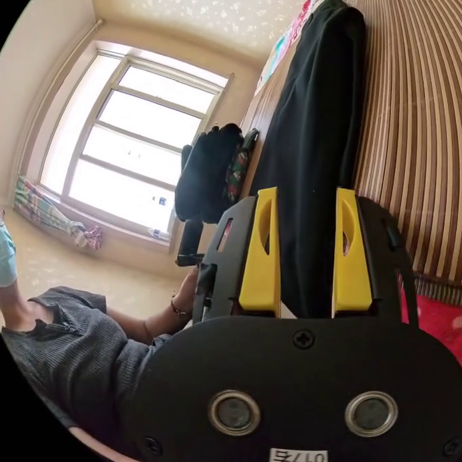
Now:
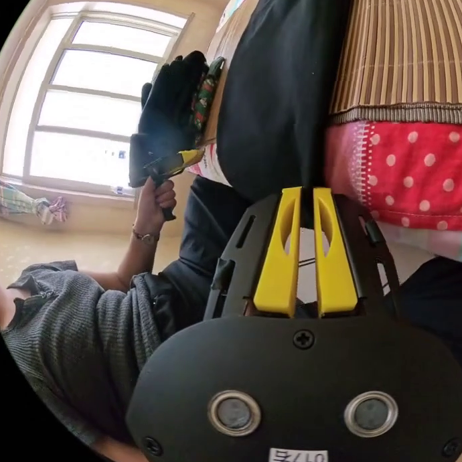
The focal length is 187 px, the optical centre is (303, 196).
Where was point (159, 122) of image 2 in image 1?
[197, 187]
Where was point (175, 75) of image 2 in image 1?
[212, 144]
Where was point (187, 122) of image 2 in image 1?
[221, 194]
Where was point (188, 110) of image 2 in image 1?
[222, 181]
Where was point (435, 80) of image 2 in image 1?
[456, 243]
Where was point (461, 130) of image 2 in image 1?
out of view
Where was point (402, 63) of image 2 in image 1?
[422, 209]
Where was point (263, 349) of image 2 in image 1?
on the gripper
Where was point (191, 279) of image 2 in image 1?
hidden
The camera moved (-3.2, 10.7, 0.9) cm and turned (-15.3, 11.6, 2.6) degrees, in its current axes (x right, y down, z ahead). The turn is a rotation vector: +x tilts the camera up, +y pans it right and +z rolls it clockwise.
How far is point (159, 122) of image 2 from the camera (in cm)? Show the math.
Same point in image 1: (197, 187)
Lens distortion: too large to triangulate
Depth by eye ≈ 54.9 cm
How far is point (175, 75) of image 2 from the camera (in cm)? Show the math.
Same point in image 1: (212, 144)
Lens distortion: too large to triangulate
Depth by eye ≈ 54.0 cm
